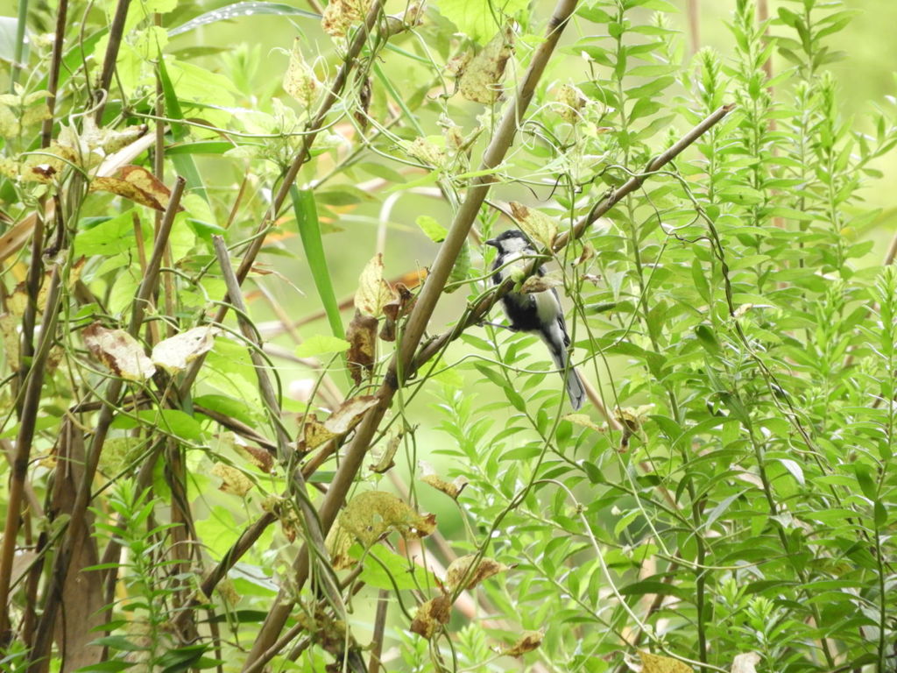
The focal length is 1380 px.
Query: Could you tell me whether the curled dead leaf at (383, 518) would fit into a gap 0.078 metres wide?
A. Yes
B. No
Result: A.
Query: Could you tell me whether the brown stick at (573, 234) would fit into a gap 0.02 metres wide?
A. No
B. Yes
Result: B.
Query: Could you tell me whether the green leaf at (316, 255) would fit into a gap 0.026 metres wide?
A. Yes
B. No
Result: A.
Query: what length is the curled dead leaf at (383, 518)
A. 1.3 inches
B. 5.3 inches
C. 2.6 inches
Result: C.
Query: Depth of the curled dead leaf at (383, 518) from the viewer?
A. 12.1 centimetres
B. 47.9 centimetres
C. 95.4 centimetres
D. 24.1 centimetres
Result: C.
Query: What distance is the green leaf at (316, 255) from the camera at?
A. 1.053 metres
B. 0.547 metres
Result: A.
